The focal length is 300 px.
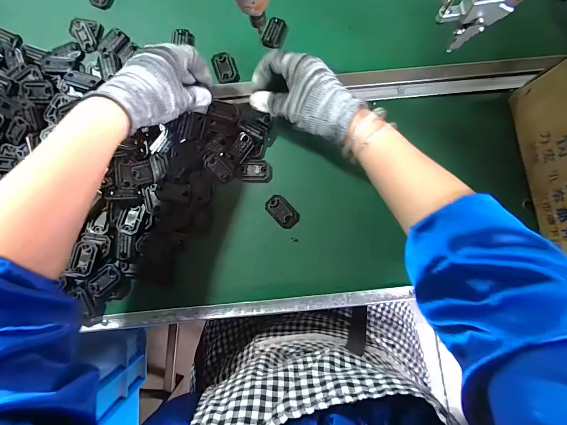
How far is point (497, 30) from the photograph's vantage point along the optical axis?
0.427 meters

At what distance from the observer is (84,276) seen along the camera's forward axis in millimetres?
364

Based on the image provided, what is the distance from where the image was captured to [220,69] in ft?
1.325

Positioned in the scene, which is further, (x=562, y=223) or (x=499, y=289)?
(x=562, y=223)

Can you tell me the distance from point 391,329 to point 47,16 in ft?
2.292

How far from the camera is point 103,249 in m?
0.372

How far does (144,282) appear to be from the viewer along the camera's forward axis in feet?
1.251

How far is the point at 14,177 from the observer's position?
239 millimetres

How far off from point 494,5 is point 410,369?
0.468 m

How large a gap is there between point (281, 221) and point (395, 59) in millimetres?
318

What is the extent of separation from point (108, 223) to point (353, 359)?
323 millimetres

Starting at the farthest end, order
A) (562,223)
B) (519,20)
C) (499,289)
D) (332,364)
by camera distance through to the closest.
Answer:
(519,20) → (562,223) → (332,364) → (499,289)

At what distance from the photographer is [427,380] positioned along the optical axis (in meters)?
0.460

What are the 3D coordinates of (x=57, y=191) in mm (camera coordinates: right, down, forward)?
(-182, -17, 242)

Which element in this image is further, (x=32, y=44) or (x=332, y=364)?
(x=32, y=44)

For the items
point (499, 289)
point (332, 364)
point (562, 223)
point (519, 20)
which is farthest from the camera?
point (519, 20)

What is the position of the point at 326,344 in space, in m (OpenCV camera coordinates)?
(0.058, 0.178, 0.405)

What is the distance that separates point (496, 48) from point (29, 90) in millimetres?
641

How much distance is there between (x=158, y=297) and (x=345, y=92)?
0.329 meters

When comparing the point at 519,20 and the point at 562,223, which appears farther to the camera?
the point at 519,20

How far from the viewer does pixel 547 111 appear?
35.4cm

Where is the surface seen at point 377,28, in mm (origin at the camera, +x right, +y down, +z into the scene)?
(146, -286, 466)

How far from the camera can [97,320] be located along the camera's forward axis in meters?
0.375
